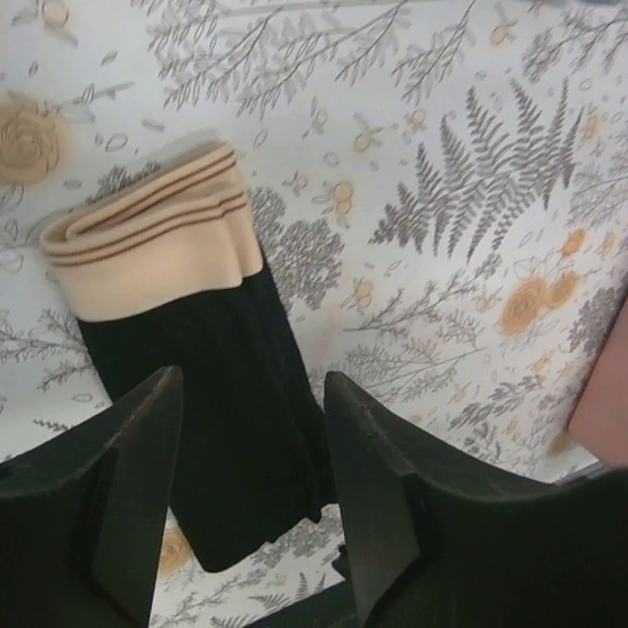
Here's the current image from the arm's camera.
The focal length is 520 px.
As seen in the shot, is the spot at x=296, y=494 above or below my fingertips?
below
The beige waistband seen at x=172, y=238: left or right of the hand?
left
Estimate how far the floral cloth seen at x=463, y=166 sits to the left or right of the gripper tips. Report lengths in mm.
right by 112
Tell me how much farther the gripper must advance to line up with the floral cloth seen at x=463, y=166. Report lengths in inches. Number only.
6.2
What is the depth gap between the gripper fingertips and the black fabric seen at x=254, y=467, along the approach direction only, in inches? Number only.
1.6
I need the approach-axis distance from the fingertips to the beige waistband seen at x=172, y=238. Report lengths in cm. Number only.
6.6
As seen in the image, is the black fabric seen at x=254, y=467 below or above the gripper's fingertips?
below
